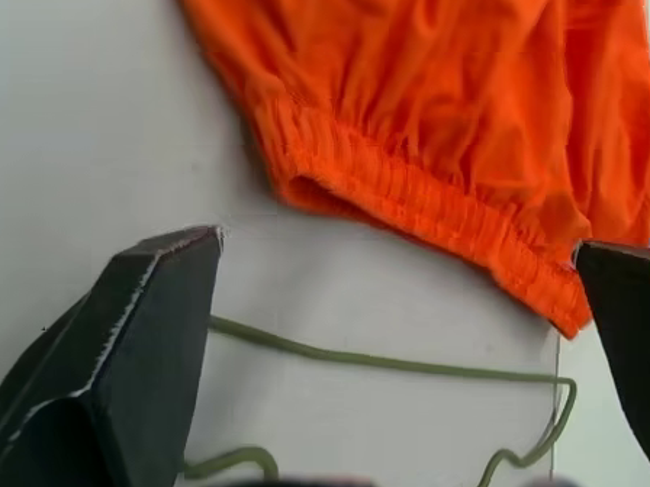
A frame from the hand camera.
- Given 60 cm, is the spot at 594,26 nearer the camera than that? (Y/N)
- Y
- Depth of the spot at 341,87 from the viewer (cm)?
- Somewhere near 17.0 cm.
- The spot at 447,239 is how far from the camera (cm)?
- The depth is 21.2 cm.
- Checking: how far is the spot at 158,441 from my camera right now (cm)?
- Depth: 7.4 cm.
- Determine whether the spot at 613,334 is positioned farther from the camera than the spot at 99,35. (Y/N)
- N
- What's the camera depth reading for the spot at 618,367 (cm)?
- 8.7 cm from the camera.
- What's the distance between the spot at 447,239 and the spot at 613,334 (cm)?
- I'd say 12.5 cm.
